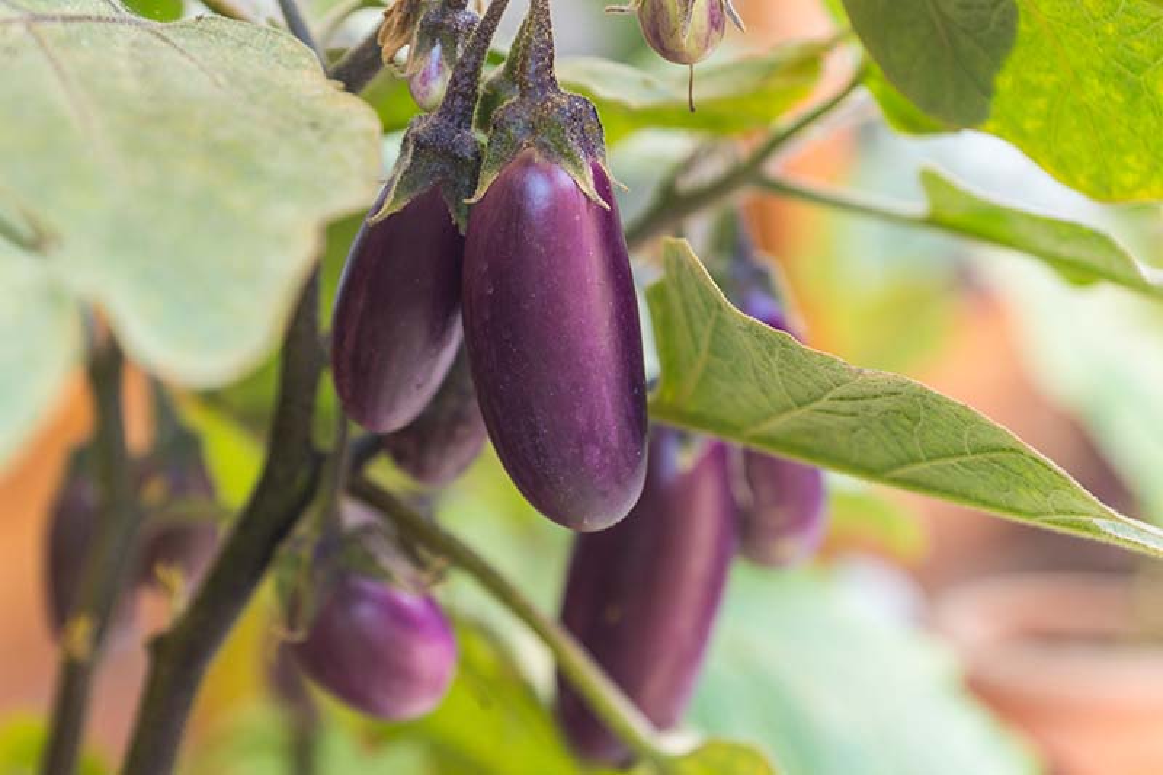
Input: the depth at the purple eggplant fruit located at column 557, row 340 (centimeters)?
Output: 45.5
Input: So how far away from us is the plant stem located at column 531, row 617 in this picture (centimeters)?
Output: 57.1
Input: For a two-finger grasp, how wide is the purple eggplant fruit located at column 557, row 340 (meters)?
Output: 0.036
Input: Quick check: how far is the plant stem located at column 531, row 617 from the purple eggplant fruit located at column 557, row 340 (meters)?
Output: 0.136
